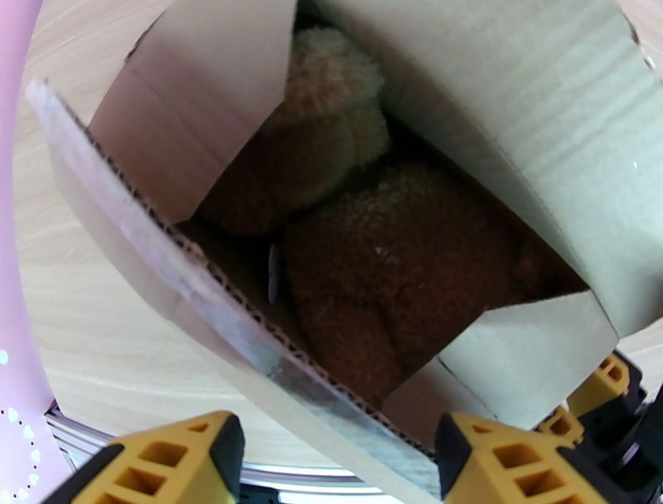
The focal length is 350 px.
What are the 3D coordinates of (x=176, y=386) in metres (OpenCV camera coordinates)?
(-0.166, 0.132, 0.314)

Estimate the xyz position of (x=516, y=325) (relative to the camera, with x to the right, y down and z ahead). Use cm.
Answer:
(6.7, 2.5, 11.5)

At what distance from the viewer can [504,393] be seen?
0.409 ft

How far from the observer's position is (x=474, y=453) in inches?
2.56

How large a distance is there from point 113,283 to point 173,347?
8.9 centimetres

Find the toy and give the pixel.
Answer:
(389, 283)

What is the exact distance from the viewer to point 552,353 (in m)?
0.119

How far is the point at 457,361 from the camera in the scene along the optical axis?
0.121 metres

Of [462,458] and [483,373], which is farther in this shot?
[483,373]

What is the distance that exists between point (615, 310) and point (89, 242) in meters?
0.413

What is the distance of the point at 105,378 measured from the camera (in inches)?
12.52

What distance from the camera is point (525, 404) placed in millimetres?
127

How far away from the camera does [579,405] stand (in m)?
0.160

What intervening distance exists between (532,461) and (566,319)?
7.5 centimetres

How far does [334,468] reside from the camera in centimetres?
33.1

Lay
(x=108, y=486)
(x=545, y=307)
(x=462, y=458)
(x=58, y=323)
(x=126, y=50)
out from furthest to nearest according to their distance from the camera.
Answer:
(x=58, y=323) > (x=126, y=50) > (x=545, y=307) > (x=462, y=458) > (x=108, y=486)

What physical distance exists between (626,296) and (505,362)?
0.208 ft
